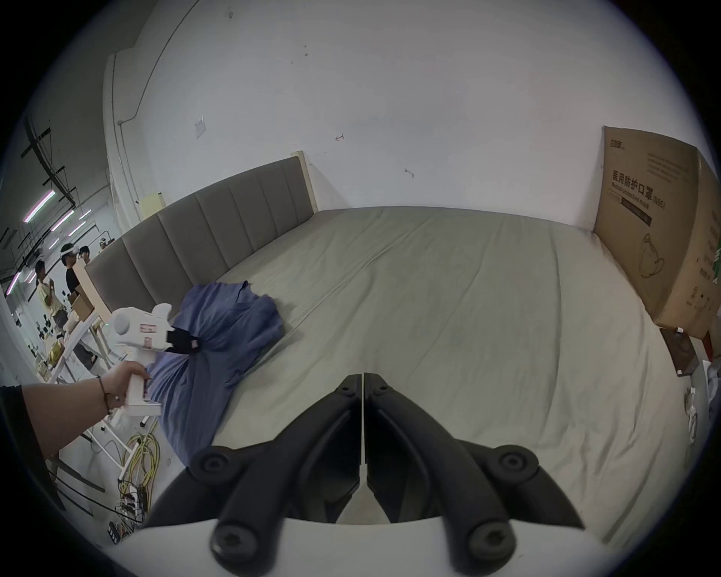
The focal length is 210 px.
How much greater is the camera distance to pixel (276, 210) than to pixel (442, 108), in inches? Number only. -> 12.8
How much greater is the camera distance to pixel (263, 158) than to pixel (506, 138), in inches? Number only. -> 22.8
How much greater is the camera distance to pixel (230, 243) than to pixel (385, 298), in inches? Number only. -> 12.4
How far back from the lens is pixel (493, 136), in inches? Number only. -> 23.8
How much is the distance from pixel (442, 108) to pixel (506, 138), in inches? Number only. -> 11.3
